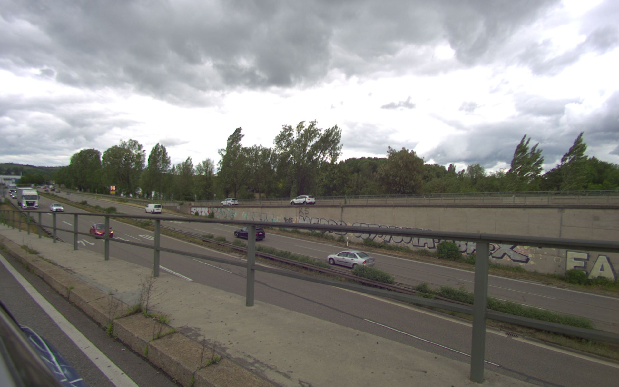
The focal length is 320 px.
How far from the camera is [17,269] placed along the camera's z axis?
731cm

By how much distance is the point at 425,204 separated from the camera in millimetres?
40316

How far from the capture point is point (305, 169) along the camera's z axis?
6069 centimetres

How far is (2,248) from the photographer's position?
10123 millimetres

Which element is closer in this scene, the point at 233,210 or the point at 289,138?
the point at 233,210

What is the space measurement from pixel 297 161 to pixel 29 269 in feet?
179

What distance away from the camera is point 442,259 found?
105ft

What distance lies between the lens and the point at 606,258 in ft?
80.5

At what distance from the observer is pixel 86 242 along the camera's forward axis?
3475cm

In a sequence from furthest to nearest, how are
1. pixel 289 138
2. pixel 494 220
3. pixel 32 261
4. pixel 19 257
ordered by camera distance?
pixel 289 138 > pixel 494 220 > pixel 19 257 > pixel 32 261

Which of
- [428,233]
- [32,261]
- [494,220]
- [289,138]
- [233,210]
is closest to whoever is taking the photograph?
[32,261]

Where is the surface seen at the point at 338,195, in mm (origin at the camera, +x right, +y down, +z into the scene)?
(5605, 481, 52896)

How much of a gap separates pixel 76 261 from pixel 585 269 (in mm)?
32953

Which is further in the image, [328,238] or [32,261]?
[328,238]

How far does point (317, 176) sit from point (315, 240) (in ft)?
80.9

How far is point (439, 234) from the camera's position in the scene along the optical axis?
3274cm

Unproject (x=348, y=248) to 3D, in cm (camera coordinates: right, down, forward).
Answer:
(510, 628, 3721)

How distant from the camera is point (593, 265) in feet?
82.2

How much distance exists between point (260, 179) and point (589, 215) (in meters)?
52.0

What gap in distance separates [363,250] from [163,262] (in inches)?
803

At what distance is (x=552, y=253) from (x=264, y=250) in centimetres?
2423

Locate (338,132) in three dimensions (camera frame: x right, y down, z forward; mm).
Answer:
(6924, -11861, 65139)
